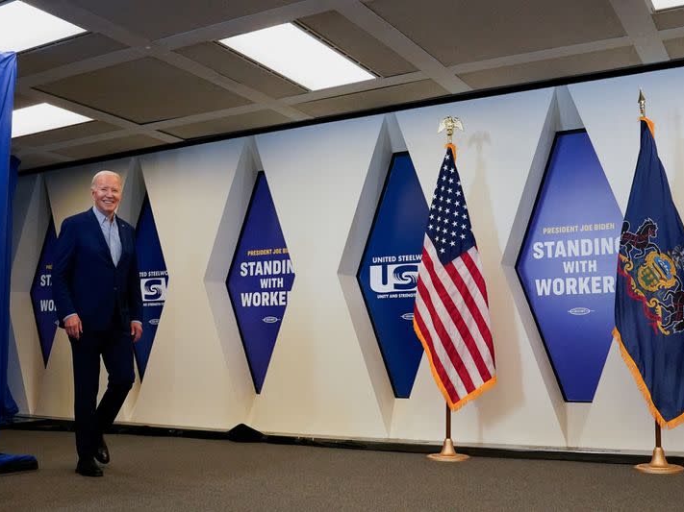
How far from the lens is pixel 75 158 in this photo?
8096 millimetres

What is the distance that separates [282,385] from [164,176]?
2411mm

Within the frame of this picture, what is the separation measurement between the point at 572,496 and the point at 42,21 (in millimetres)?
4057

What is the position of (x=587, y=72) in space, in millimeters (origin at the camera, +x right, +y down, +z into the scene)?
(1749, -1310, 5647)

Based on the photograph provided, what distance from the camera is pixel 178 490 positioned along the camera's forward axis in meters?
4.02

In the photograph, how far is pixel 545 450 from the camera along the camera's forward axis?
5.43 m

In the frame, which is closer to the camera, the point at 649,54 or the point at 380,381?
the point at 649,54

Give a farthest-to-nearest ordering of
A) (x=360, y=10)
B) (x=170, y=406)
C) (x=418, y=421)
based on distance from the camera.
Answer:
(x=170, y=406) → (x=418, y=421) → (x=360, y=10)

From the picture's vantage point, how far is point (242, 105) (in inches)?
249

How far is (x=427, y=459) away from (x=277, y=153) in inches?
122

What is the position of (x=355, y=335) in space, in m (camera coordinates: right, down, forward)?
(0.11, 0.66, 6.49)

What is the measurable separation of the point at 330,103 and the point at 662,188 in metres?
2.59

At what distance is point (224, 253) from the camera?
742 centimetres

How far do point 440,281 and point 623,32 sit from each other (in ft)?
6.60

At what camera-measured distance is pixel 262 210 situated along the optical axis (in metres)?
7.38

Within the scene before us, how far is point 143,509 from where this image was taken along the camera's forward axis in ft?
11.5

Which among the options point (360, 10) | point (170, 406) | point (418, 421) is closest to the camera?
point (360, 10)

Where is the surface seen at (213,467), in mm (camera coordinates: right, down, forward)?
(-810, 1330, 4937)

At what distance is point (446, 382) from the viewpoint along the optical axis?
18.0 feet

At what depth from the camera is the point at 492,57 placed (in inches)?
209

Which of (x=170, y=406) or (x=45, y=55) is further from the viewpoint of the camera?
(x=170, y=406)

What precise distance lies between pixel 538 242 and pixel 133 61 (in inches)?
128

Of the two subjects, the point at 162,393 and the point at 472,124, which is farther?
the point at 162,393
